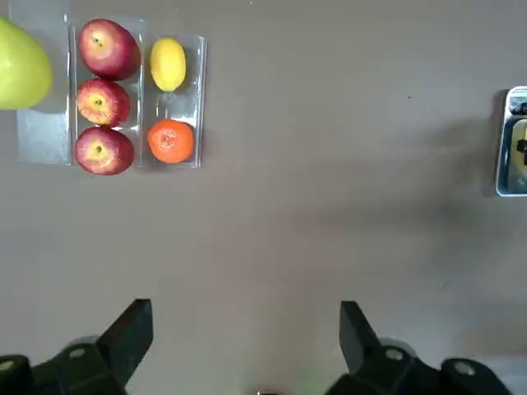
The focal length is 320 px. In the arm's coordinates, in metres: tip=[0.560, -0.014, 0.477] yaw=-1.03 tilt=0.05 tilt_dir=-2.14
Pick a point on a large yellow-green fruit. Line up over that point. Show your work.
Large yellow-green fruit: pixel (26, 74)
Going straight down, the gripper lands at: (259, 187)
Gap right in the image ≈ -0.289 m
Gap up in the image ≈ 0.169 m
Image right, in the arm's axes = (cos(yaw), sin(yaw)) = (cos(-1.03), sin(-1.03)) = (0.515, -0.857)
Image up, in the arm's axes = (-sin(yaw), cos(yaw)) = (0.857, 0.515)
Move = gap right × image right + gap up × image up = -0.289 × (0.515, -0.857) + 0.169 × (0.857, 0.515) = (-0.004, 0.335) m
Goal = tip + move = (0.560, -0.014) + (-0.004, 0.335) = (0.556, 0.321) m
Distance to move = √((-0.004)² + 0.335²) = 0.335 m
Lined up before moving (within 0.02 m)? 0.335 ≥ 0.02, so no
